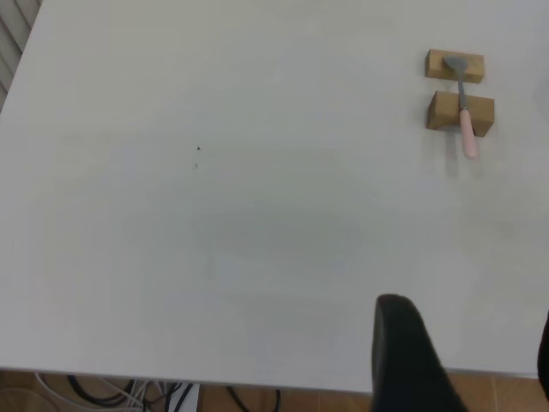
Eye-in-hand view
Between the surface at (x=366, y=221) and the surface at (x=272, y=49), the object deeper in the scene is the surface at (x=272, y=49).
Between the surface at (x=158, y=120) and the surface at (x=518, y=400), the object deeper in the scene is the surface at (x=518, y=400).
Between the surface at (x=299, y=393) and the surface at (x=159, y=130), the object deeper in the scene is the surface at (x=299, y=393).
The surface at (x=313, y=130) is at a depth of 580 millimetres.
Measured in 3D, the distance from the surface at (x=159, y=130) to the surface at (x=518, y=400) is 1230 millimetres.
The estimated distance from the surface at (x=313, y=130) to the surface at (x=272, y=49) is 126 millimetres.
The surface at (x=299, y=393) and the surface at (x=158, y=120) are 972 millimetres apart.
